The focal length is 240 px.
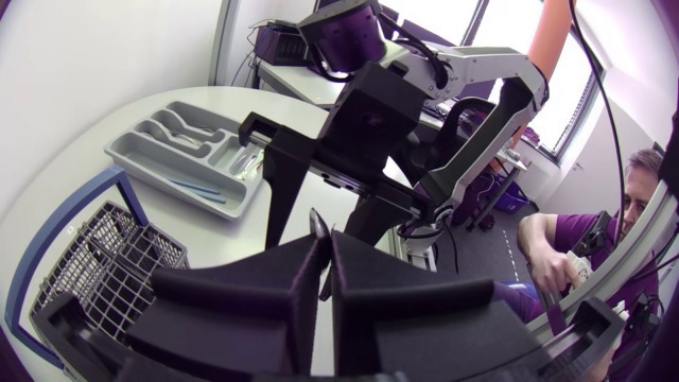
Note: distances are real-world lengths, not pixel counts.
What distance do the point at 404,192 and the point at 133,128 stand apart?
0.579 metres

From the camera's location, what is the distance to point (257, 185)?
456mm

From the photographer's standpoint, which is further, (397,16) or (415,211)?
(397,16)

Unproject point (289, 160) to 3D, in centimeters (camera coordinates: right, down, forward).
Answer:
(-2.6, -0.8, 15.2)

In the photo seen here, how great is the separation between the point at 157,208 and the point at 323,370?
1.285 feet

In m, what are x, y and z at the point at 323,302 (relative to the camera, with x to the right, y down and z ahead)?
(-0.010, 0.202, 0.337)

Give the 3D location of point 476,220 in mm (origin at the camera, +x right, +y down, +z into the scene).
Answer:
(1209, 385, 1684)

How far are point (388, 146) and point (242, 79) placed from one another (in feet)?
5.103

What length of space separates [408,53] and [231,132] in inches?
20.18

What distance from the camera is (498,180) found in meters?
1.864

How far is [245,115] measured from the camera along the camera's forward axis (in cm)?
71.7

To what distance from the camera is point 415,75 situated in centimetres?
21.0

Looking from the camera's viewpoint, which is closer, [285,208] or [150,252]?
[285,208]

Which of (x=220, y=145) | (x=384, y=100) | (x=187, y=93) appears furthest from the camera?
(x=187, y=93)

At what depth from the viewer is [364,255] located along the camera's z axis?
7.3cm

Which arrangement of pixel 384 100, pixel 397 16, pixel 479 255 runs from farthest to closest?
pixel 479 255, pixel 397 16, pixel 384 100

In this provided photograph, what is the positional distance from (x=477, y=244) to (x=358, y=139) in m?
1.992

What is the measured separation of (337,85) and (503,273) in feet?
6.103

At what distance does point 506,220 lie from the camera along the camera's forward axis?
2075 mm

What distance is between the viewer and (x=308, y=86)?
1111 mm

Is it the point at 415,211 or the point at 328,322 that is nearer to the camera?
the point at 415,211

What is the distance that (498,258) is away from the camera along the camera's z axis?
1.554 metres

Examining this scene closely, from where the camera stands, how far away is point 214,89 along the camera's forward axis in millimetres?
808
